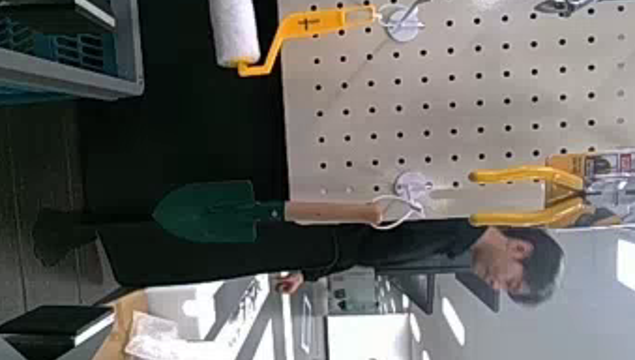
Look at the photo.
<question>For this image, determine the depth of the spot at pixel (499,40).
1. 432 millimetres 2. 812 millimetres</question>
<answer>1</answer>
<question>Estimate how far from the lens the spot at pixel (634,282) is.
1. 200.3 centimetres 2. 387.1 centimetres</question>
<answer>1</answer>
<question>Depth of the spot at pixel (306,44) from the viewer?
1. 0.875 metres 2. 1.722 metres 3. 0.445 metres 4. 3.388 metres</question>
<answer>3</answer>
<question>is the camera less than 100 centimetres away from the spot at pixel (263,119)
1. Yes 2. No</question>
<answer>1</answer>
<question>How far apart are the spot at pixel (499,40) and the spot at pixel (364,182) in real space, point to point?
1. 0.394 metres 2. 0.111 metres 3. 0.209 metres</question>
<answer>3</answer>
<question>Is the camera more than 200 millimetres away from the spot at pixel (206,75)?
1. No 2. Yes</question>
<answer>2</answer>
